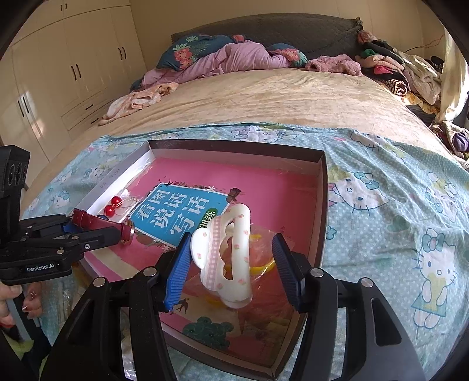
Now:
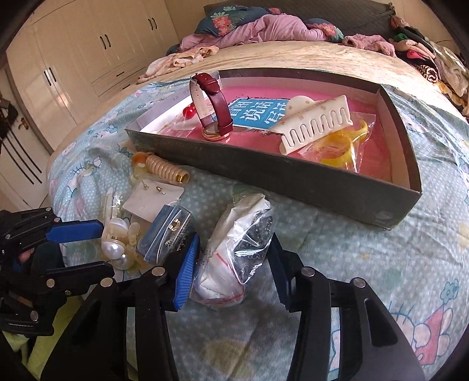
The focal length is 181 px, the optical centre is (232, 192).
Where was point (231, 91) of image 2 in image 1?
[158, 168]
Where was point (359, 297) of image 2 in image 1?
on the gripper
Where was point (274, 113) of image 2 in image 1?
[182, 218]
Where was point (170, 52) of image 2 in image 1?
[132, 89]
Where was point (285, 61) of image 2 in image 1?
[231, 107]
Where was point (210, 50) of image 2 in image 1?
[169, 88]
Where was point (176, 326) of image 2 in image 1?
out of view
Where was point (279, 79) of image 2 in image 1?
[204, 153]
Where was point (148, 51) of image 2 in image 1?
[116, 83]
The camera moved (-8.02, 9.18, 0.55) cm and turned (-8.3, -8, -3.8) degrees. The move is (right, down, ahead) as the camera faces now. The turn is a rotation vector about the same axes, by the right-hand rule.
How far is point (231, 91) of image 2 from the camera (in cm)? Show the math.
In image 1: (158, 168)
Lens distortion: too large to triangulate
Depth ≈ 28.5 cm
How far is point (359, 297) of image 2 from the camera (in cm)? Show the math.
In image 1: it moves with the camera, so can't triangulate
Depth ≈ 5.2 cm
